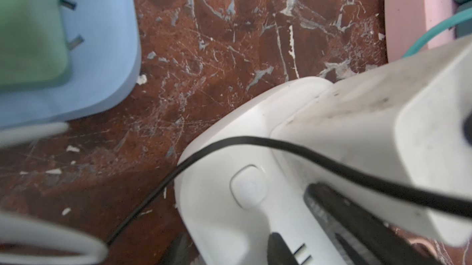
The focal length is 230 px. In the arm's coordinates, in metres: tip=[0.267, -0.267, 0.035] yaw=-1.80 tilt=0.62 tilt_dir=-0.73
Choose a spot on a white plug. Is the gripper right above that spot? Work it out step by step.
White plug: at (395, 134)
Where the gripper would land: (226, 248)
Gap right in the image ≈ 0.015 m
Gap up in the image ≈ 0.045 m
Image right, in the arm's axes = (cos(yaw), sin(yaw)) = (cos(-1.80), sin(-1.80)) = (-0.227, -0.974)
Image up, in the arm's axes = (-sin(yaw), cos(yaw)) = (0.974, -0.227)
Move = gap right * image right + gap up * image up = 0.015 * (-0.227, -0.974) + 0.045 * (0.974, -0.227) = (0.040, -0.025) m
Target = tip + move = (0.267, -0.267) + (0.040, -0.025) = (0.307, -0.292) m
Length of the move = sqrt(0.040^2 + (-0.025)^2) = 0.047 m
Lined up (within 0.02 m)? 0.047 >= 0.02, so no
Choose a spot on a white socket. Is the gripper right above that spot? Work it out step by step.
White socket: at (242, 196)
Where the gripper would land: (226, 248)
Gap right in the image ≈ 0.005 m
Gap up in the image ≈ 0.021 m
Image right, in the arm's axes = (cos(yaw), sin(yaw)) = (cos(-1.80), sin(-1.80)) = (-0.227, -0.974)
Image up, in the arm's axes = (-sin(yaw), cos(yaw)) = (0.974, -0.227)
Move = gap right * image right + gap up * image up = 0.005 * (-0.227, -0.974) + 0.021 * (0.974, -0.227) = (0.019, -0.010) m
Target = tip + move = (0.267, -0.267) + (0.019, -0.010) = (0.286, -0.277) m
Length of the move = sqrt(0.019^2 + (-0.010)^2) = 0.021 m
Lined up (within 0.02 m)? 0.021 >= 0.02, so no
